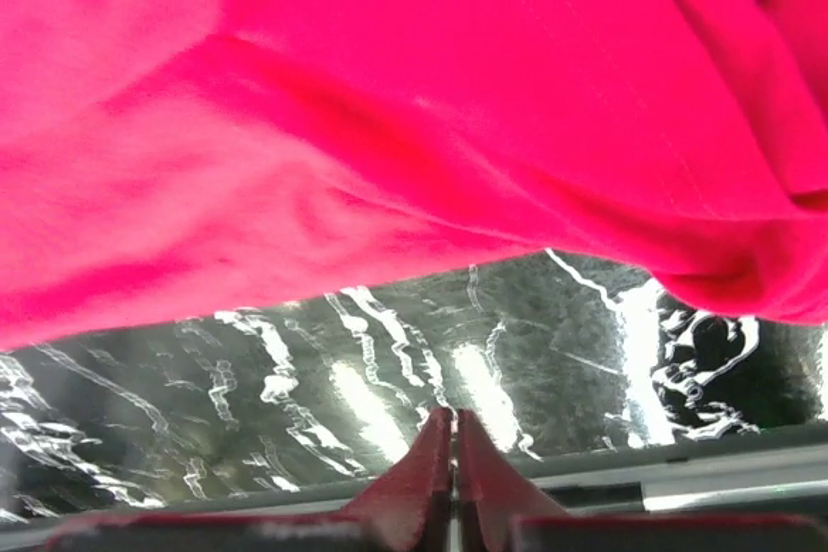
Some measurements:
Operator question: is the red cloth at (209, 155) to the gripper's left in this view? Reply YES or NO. YES
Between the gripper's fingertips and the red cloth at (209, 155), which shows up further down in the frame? the gripper's fingertips
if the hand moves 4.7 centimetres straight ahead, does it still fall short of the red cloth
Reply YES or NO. YES
